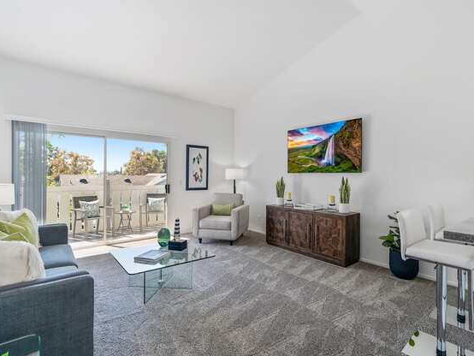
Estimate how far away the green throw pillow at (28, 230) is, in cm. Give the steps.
Endpoints: (15, 217), (39, 246)
Actual size ≈ 35.3 cm
Size in pixels = √((39 - 15)² + (246 - 217)²) = 38 px
Focal length ≈ 260 px
Depth = focal length · actual size / size in pixels = 260 · 35.3 / 38 = 241.5 cm
